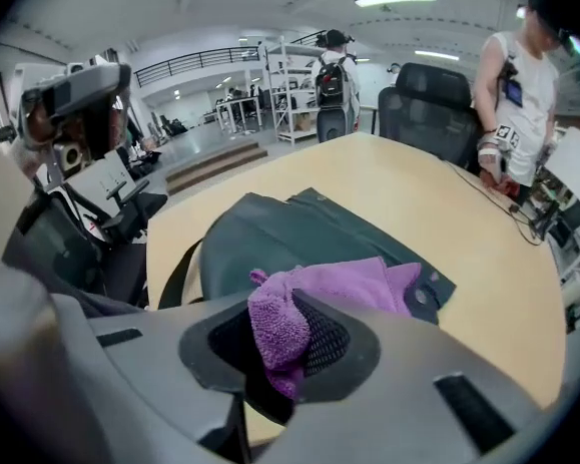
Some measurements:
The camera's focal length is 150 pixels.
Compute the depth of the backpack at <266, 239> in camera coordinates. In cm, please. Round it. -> About 21 centimeters.
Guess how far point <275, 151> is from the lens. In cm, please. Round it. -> Somewhere near 262 centimeters.
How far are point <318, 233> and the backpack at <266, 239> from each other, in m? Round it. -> It comes to 0.08 meters.
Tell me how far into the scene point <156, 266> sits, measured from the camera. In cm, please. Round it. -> That's 23 centimeters.
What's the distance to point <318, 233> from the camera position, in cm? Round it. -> I'd estimate 22 centimeters.
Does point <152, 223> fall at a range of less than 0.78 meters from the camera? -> Yes
